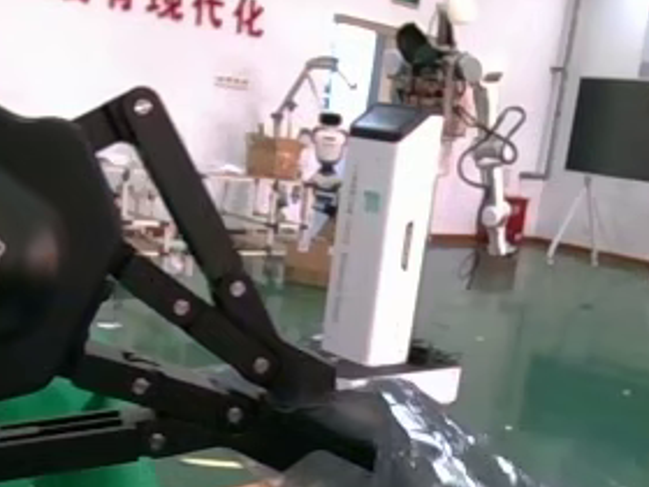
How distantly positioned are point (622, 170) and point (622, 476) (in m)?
3.91

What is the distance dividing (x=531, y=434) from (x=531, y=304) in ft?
8.33

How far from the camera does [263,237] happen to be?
6.43 meters

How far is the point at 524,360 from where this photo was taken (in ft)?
15.32

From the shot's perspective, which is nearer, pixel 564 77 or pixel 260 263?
pixel 260 263

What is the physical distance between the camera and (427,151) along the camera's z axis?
331.6 centimetres

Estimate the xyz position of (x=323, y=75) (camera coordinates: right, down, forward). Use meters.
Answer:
(-0.005, -1.224, 6.972)

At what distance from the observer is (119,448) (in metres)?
0.24

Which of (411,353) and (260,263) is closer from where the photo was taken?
(411,353)

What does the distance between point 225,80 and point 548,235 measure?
110.24 inches

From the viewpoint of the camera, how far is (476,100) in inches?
131.47

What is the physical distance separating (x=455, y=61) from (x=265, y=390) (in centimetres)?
317.4

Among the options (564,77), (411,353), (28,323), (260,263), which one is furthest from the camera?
(564,77)

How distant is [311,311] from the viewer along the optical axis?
5.30 m

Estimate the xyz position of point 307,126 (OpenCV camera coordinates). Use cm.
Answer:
(-12.7, -85.4, 698.3)

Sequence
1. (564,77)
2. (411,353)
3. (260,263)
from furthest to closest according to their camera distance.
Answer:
(564,77) > (260,263) > (411,353)

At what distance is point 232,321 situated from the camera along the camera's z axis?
0.818 ft

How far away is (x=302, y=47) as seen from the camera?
689.3cm

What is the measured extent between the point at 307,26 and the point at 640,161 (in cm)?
260.0

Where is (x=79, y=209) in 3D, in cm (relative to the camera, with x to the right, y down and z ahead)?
(-6.1, -0.8, 23.0)

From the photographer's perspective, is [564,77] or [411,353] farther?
[564,77]

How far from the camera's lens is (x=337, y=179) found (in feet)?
20.92

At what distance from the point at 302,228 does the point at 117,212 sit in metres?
6.18
